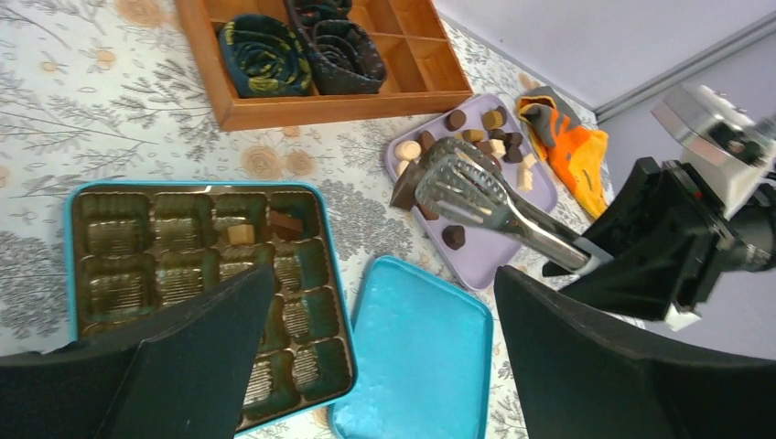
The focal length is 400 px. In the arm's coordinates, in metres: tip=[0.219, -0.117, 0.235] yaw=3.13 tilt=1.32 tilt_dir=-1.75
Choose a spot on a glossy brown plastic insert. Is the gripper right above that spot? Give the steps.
Glossy brown plastic insert: pixel (138, 276)
Spot straight below the gripper: (238, 335)
Error right in the image ≈ -0.081 m
Error up in the image ≈ 0.036 m
Image right, in the arm's axes = (cos(yaw), sin(yaw)) = (cos(3.13), sin(3.13)) = (-1.000, 0.012)
Image up, in the arm's axes = (-sin(yaw), cos(yaw)) = (-0.012, -1.000)
Move = error right × image right + error up × image up = -0.081 × (-1.000, 0.012) + 0.036 × (-0.012, -1.000) = (0.081, -0.037) m
New position = tip + move = (0.219, -0.117) + (0.081, -0.037) = (0.300, -0.154) m
Distance to move = √(0.081² + (-0.037)²) = 0.089 m
Lined up (within 0.02 m)? 0.089 ≥ 0.02, so no
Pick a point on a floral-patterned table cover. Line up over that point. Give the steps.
Floral-patterned table cover: pixel (106, 118)
Spot straight below the gripper: (238, 335)
Error right in the image ≈ -0.132 m
Error up in the image ≈ 0.164 m
Image right, in the arm's axes = (cos(yaw), sin(yaw)) = (cos(3.13), sin(3.13)) = (-1.000, 0.012)
Image up, in the arm's axes = (-sin(yaw), cos(yaw)) = (-0.012, -1.000)
Move = error right × image right + error up × image up = -0.132 × (-1.000, 0.012) + 0.164 × (-0.012, -1.000) = (0.130, -0.166) m
New position = tip + move = (0.219, -0.117) + (0.130, -0.166) = (0.349, -0.283) m
Distance to move = √(0.130² + (-0.166)²) = 0.211 m
Lined up already (within 0.02 m)? 0.211 ≥ 0.02, so no
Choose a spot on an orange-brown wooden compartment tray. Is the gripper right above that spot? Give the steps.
Orange-brown wooden compartment tray: pixel (424, 89)
Spot straight below the gripper: (238, 335)
Error right in the image ≈ 0.174 m
Error up in the image ≈ 0.314 m
Image right, in the arm's axes = (cos(yaw), sin(yaw)) = (cos(3.13), sin(3.13)) = (-1.000, 0.012)
Image up, in the arm's axes = (-sin(yaw), cos(yaw)) = (-0.012, -1.000)
Move = error right × image right + error up × image up = 0.174 × (-1.000, 0.012) + 0.314 × (-0.012, -1.000) = (-0.178, -0.312) m
New position = tip + move = (0.219, -0.117) + (-0.178, -0.312) = (0.041, -0.429) m
Distance to move = √((-0.178)² + (-0.312)²) = 0.359 m
Lined up (within 0.02 m)? 0.359 ≥ 0.02, so no
